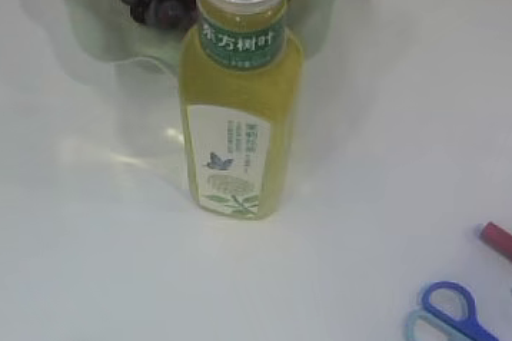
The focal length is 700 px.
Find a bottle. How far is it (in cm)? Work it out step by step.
Location: (240, 65)
Edge pixels: (182, 57), (300, 72)
Span in pixels = sqrt((300 - 182)**2 + (72 - 57)**2) = 119 px
Actual span ~ 5.8 cm
Distance = focal length * actual span / span in pixels = 700 * 5.8 / 119 = 34.1 cm
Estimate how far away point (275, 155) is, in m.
0.386
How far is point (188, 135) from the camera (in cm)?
38.2
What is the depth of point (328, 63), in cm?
51.9
